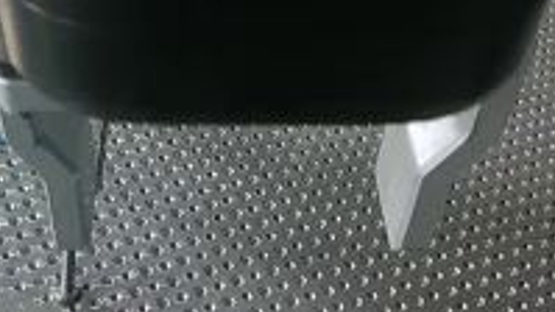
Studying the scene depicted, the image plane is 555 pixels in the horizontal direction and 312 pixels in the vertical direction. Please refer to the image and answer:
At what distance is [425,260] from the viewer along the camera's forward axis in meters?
0.636

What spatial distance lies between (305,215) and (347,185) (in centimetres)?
5.3

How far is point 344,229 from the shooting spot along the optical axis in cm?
64.1

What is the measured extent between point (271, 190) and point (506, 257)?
18.0 centimetres

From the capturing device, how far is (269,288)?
23.03 inches

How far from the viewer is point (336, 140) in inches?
28.14

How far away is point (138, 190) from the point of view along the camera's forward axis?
0.625m

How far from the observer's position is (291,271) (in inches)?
23.65

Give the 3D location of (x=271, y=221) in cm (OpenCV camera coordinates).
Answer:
(-0.4, 4.9, 63.1)

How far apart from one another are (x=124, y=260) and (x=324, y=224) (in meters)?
0.157

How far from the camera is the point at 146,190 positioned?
2.058 ft

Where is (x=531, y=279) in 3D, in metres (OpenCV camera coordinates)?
(0.183, 0.091, 0.645)

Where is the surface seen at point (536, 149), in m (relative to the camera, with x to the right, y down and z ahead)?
(0.220, -0.006, 0.760)

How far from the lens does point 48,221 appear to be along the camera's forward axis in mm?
577

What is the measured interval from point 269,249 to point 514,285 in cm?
17.9

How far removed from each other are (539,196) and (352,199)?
15.8 centimetres

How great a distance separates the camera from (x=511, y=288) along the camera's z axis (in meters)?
0.634
